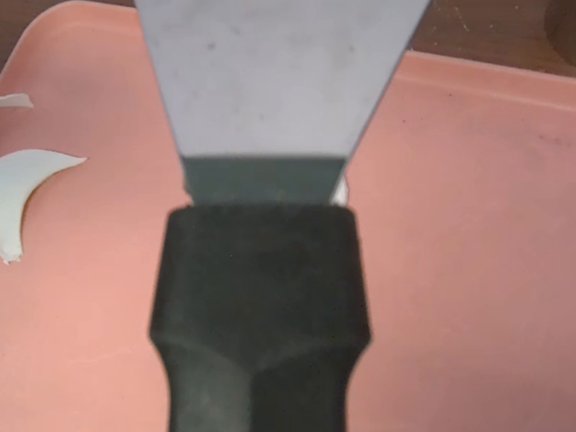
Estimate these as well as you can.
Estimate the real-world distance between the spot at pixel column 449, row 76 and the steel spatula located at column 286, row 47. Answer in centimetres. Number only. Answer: 26.0
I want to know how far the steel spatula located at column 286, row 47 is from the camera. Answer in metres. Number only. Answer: 0.068
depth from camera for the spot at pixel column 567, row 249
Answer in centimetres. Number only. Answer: 25.2
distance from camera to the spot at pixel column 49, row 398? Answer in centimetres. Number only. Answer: 24.0
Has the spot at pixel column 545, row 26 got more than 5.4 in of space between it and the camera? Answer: Yep.
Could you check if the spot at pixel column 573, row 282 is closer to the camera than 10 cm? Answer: Nope.
